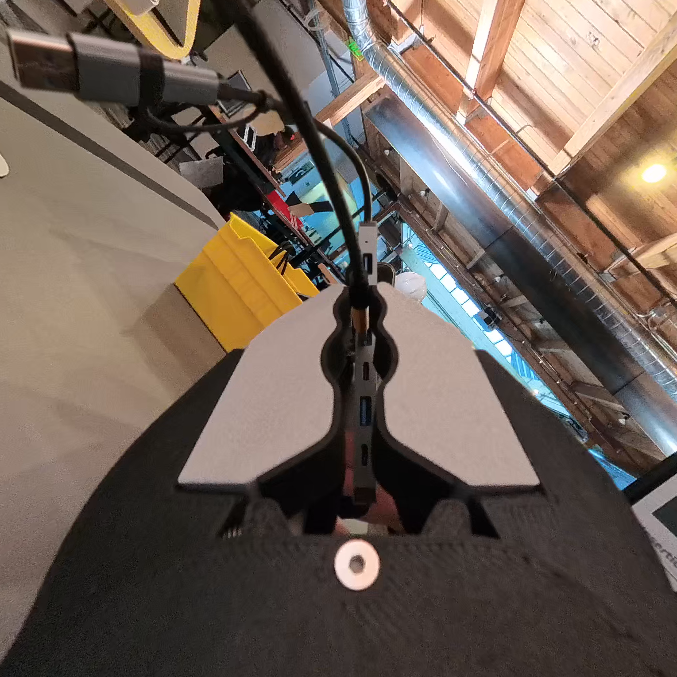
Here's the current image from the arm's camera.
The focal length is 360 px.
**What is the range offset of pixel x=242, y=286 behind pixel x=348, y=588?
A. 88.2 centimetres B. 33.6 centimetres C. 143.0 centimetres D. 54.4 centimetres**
B.

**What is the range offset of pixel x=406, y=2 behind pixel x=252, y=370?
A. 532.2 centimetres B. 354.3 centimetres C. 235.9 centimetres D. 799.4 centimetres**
B.

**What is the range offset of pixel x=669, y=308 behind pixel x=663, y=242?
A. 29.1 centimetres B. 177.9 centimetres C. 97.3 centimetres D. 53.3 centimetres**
D.

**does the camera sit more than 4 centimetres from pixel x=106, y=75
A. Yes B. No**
A.

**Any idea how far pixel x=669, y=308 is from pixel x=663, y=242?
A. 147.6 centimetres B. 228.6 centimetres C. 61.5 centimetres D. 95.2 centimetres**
D.

